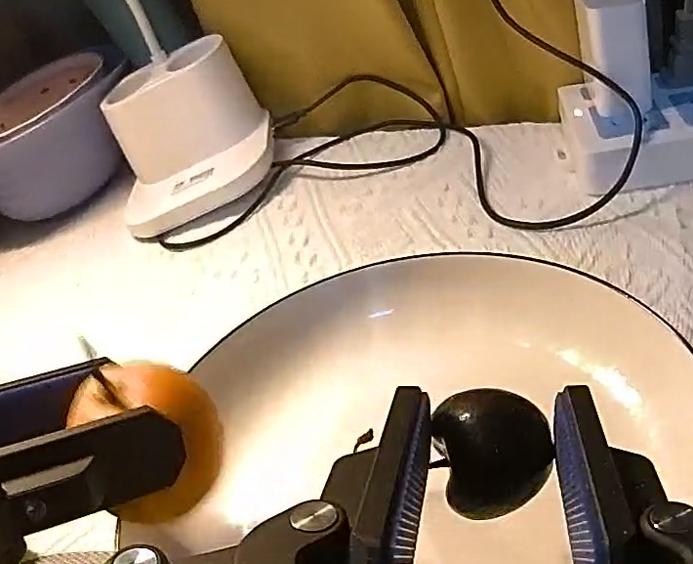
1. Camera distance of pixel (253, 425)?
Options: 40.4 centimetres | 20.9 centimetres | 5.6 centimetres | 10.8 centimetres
20.9 centimetres
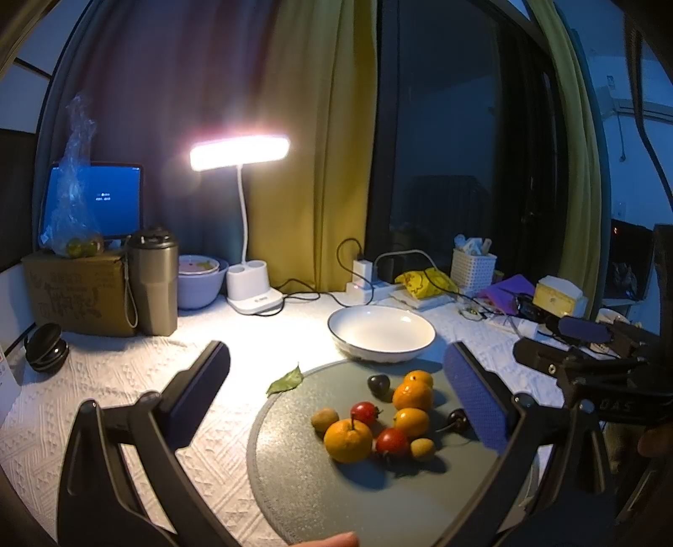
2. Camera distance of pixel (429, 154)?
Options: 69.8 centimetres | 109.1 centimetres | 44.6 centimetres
69.8 centimetres
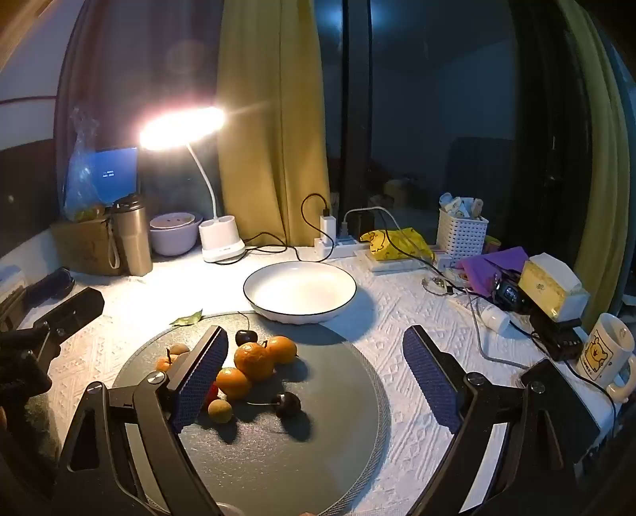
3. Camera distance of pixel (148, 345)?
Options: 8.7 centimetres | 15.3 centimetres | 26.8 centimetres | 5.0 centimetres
26.8 centimetres
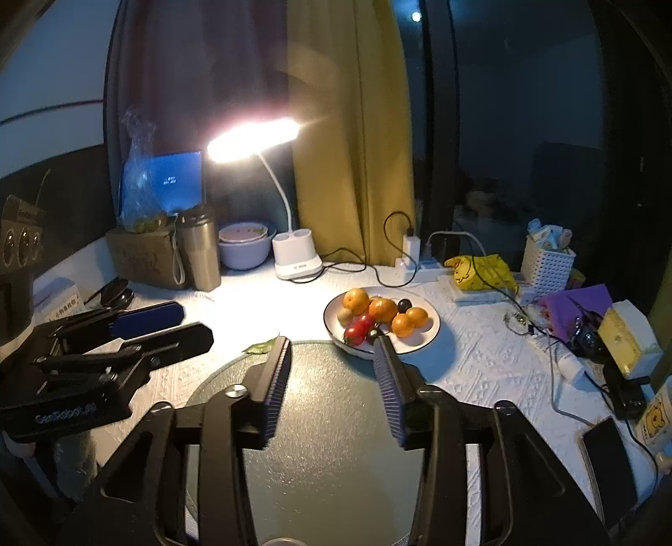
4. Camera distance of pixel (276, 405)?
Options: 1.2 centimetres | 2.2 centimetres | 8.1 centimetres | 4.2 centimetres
8.1 centimetres
